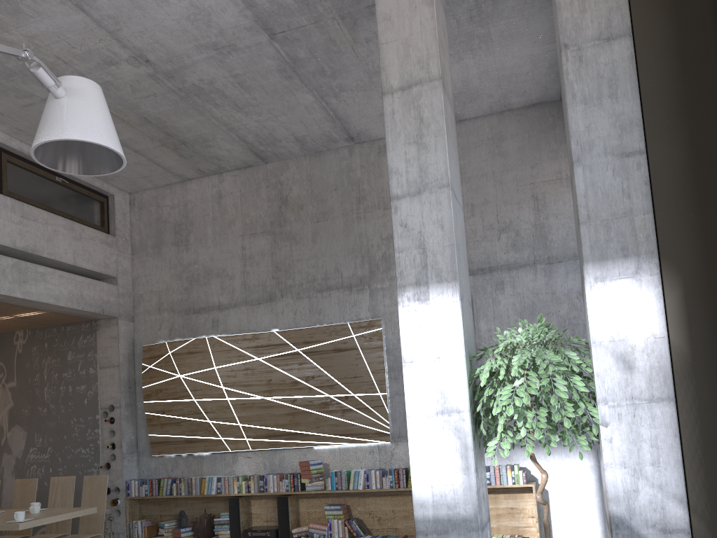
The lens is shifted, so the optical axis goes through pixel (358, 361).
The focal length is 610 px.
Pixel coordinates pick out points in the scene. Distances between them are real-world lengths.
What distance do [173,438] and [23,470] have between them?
8.02 feet

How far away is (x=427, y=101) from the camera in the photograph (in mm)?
4019

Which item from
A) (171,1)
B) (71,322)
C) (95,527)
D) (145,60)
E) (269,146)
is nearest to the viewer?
(171,1)

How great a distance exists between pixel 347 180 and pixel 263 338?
7.55 ft

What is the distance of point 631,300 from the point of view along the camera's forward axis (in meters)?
3.54

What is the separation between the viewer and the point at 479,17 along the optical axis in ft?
18.1

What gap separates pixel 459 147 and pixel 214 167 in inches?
129

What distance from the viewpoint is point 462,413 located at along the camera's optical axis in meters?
3.81

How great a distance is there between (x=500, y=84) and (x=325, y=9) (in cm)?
230

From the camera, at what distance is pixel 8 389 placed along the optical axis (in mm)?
9001

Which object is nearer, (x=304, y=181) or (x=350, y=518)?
(x=350, y=518)

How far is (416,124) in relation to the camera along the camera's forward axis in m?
4.03

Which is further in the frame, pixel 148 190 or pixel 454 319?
pixel 148 190

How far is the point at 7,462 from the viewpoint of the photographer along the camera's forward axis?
29.3 feet

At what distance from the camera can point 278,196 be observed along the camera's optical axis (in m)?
8.17

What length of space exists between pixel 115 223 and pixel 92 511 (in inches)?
162

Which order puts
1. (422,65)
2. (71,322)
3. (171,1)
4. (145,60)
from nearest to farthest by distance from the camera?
(422,65)
(171,1)
(145,60)
(71,322)

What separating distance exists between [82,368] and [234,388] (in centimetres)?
236

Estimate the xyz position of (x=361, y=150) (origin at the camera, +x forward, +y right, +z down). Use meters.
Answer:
(7.83, 0.04, -2.68)

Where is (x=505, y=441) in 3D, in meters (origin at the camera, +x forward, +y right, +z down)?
(3.70, 0.89, 0.48)

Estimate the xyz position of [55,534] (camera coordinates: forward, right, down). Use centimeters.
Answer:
(713, -352, 200)

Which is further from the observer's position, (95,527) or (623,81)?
(95,527)

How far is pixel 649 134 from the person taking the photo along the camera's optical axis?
357 cm
